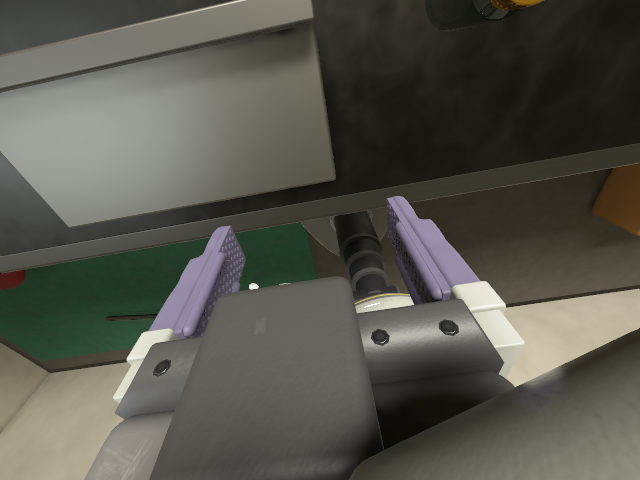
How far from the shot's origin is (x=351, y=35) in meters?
0.317

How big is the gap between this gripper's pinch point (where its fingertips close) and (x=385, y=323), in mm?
97

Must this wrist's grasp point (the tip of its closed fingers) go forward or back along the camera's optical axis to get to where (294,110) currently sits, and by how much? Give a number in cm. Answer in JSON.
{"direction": "forward", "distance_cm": 19.0}

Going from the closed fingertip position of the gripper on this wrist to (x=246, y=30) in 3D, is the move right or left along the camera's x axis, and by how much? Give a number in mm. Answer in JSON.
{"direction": "left", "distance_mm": 76}

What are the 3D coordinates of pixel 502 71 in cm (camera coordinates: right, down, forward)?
(25.5, -23.5, 34.8)

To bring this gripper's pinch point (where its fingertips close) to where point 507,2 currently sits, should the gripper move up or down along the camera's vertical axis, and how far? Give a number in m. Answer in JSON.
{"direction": "up", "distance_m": 0.189}

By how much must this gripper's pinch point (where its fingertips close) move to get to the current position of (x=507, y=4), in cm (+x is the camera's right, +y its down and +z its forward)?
(16.2, -19.1, 5.0)

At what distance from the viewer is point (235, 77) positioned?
32.3 centimetres

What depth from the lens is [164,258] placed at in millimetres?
1562

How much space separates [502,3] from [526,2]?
0.057ft

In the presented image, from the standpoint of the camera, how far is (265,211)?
0.458 meters

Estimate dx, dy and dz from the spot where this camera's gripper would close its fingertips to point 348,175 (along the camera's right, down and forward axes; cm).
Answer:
(5.4, -10.4, 26.7)

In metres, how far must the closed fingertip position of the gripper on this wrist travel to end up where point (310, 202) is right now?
0.300

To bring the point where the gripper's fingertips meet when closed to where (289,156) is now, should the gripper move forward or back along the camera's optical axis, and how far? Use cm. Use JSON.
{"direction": "forward", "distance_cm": 22.6}

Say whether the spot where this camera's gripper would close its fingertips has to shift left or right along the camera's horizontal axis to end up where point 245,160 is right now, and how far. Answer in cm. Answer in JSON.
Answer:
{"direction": "left", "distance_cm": 11.0}

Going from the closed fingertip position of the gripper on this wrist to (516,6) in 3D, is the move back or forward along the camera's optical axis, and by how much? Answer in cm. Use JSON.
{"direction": "forward", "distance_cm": 4.8}

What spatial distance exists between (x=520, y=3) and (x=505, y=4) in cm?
1.3

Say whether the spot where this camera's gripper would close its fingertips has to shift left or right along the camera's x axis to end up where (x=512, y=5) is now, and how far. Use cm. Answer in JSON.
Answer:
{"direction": "right", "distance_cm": 16.4}

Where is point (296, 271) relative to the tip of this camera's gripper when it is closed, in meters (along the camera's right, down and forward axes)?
(-0.153, 0.218, 1.519)
